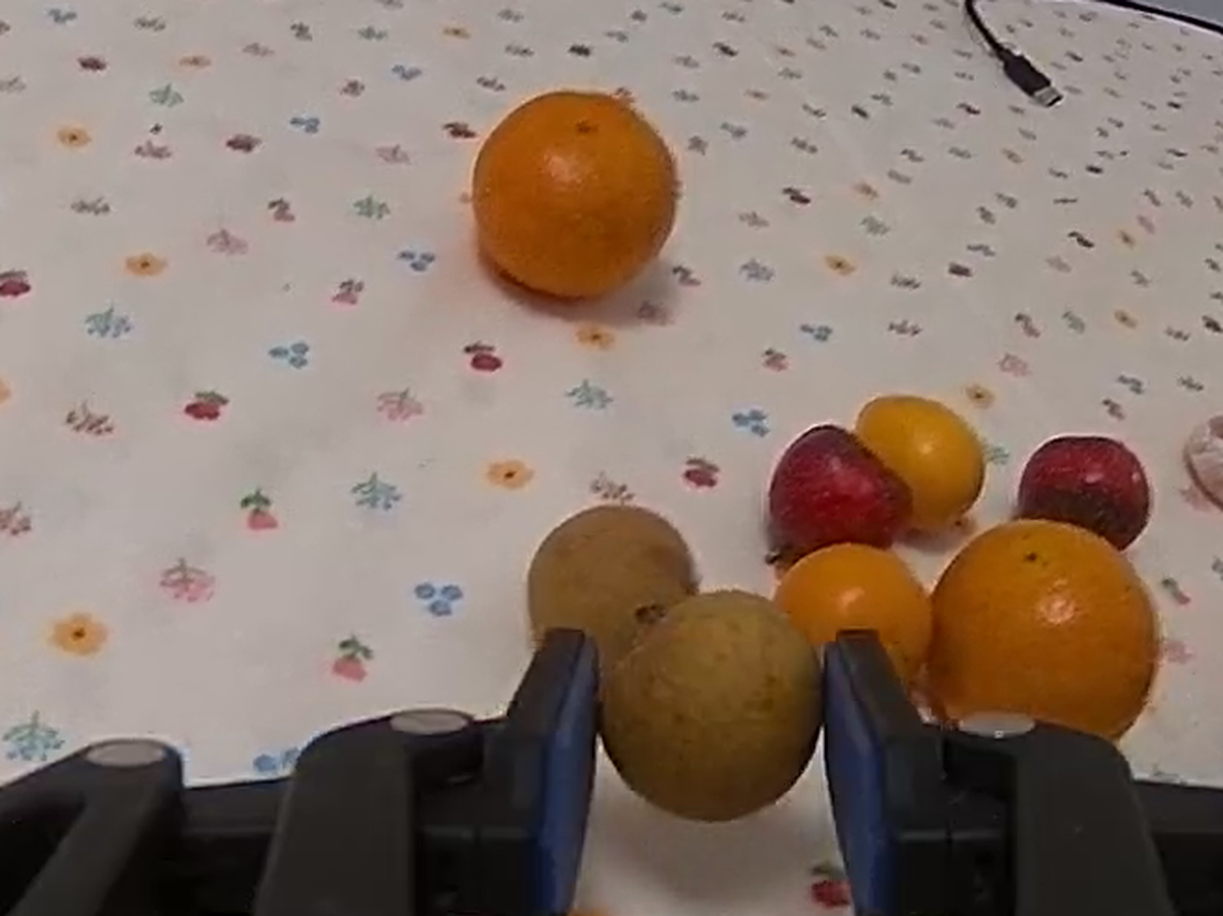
Operator: Grasp planning: width of the large orange near (569, 178)?
Robot: 40 mm
Operator: Measured side to side, is the brown-green fruit near (715, 701) larger than 60 mm?
Robot: no
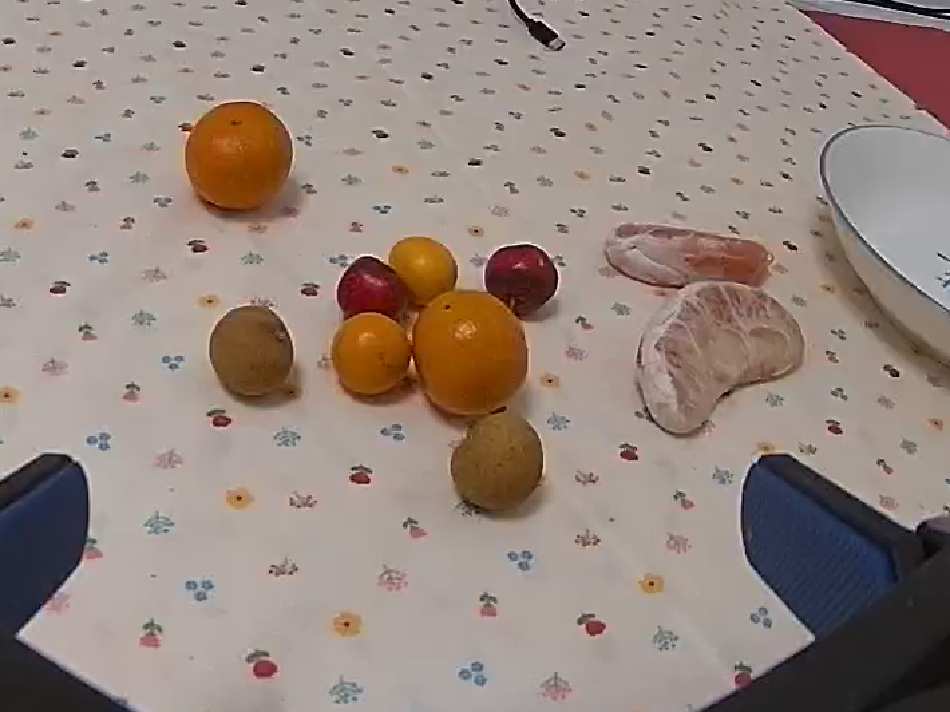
Operator: Grasp planning: width of the bigger orange near (240, 151)?
Robot: 41 mm
